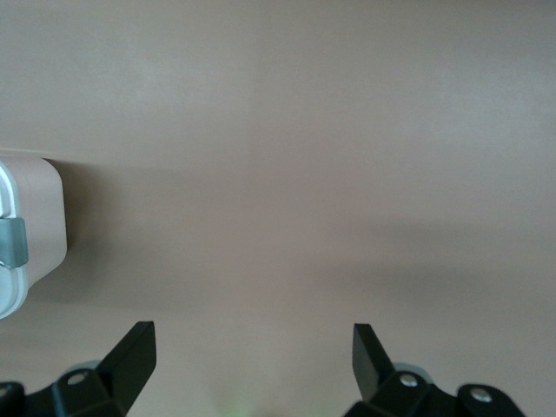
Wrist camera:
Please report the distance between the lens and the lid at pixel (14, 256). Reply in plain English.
Its depth is about 41.9 cm.
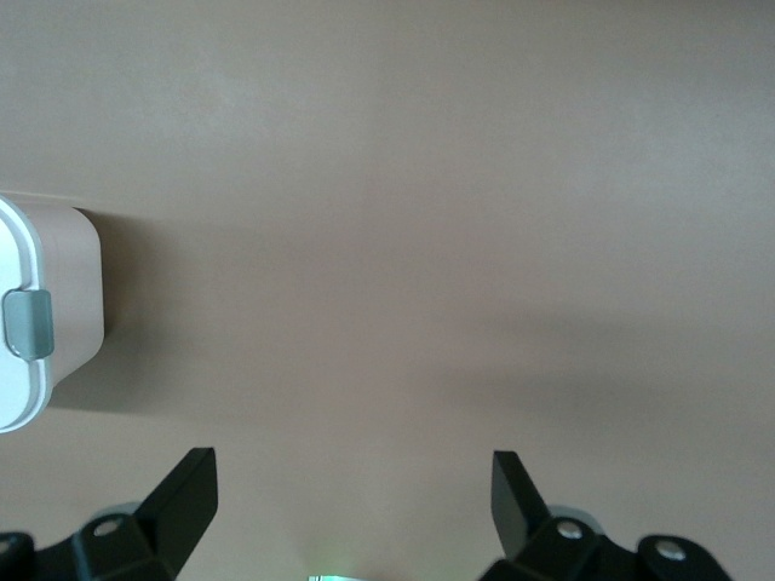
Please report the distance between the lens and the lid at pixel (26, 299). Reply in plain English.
Its depth is about 40.8 cm.
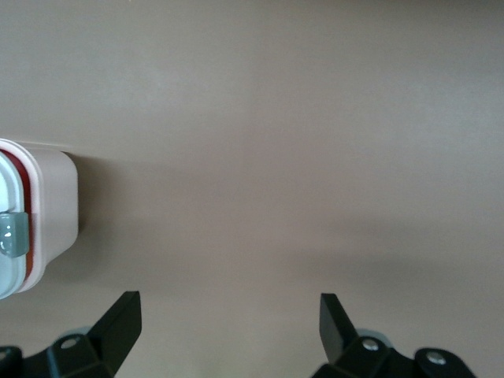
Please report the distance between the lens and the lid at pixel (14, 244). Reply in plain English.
Its depth is about 41.5 cm.
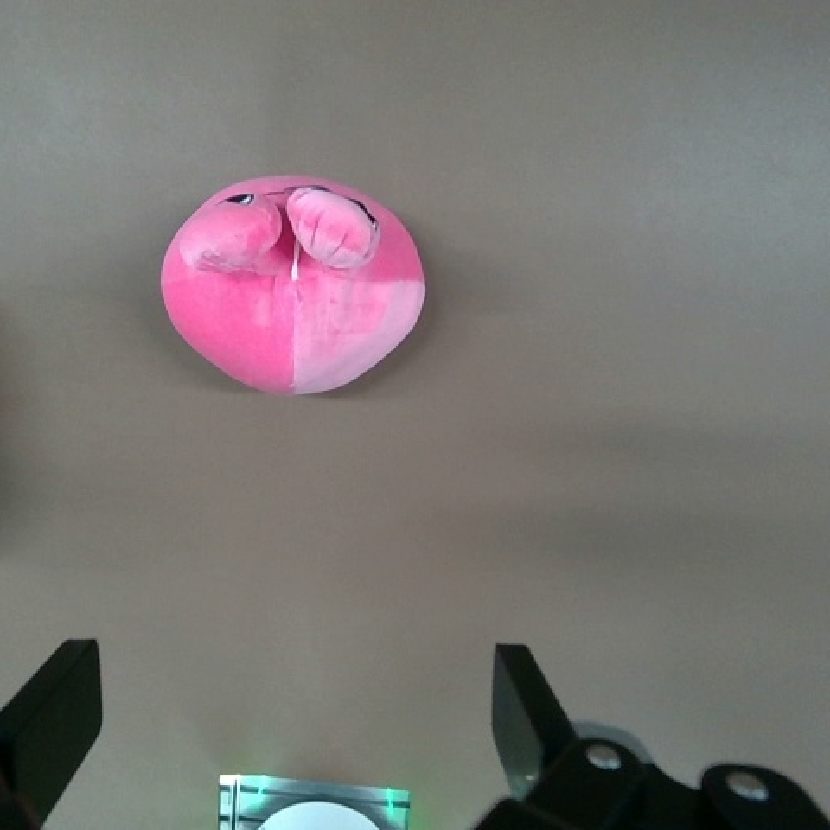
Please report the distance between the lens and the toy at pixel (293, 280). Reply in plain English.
Its depth is about 40.4 cm.
